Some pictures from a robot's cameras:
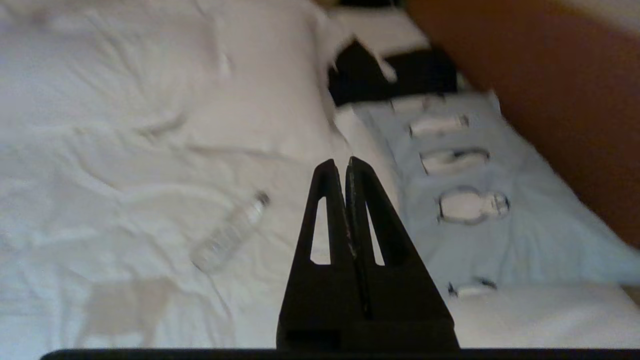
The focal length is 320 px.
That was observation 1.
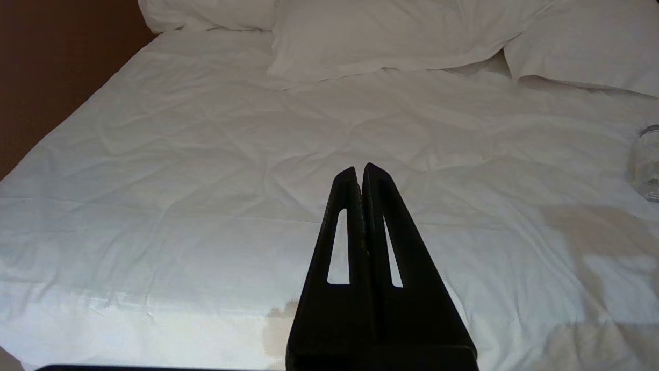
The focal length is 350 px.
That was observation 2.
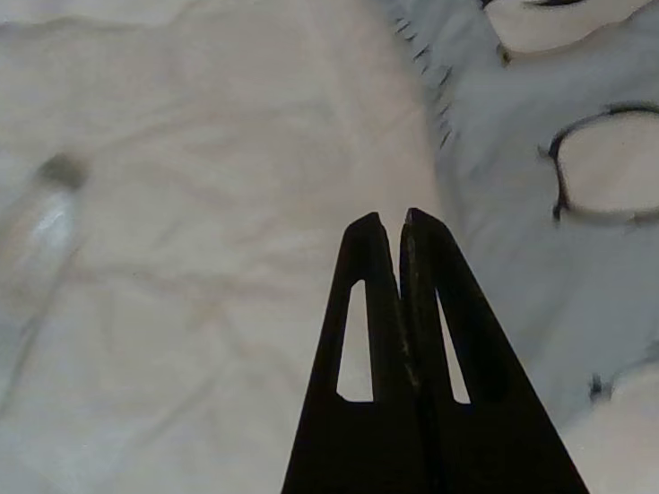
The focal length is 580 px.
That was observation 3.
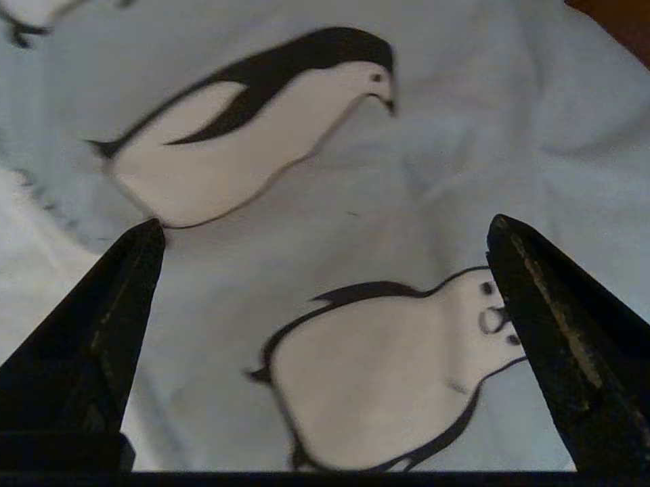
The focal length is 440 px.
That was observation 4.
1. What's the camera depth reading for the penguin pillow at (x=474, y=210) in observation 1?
About 53.4 centimeters from the camera.
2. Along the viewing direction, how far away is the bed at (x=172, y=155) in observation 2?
68.7 centimeters, roughly.
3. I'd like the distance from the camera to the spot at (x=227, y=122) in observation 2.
Maybe 77.3 centimeters.
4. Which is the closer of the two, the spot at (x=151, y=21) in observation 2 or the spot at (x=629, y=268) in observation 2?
I'd say the spot at (x=629, y=268) in observation 2.
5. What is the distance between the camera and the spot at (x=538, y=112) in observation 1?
The depth is 83.3 centimeters.
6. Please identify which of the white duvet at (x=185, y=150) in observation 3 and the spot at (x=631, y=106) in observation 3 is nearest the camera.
Should be the spot at (x=631, y=106) in observation 3.
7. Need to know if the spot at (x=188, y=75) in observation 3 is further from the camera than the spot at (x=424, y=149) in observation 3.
Yes
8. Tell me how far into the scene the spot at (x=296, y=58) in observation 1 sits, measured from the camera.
It's roughly 98.5 centimeters from the lens.
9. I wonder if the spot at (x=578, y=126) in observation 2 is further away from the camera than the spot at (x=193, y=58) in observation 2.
No
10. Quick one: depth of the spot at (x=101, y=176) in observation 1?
About 80.2 centimeters from the camera.
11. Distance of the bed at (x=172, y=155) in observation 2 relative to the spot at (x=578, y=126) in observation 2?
Roughly 83.0 centimeters in a straight line.
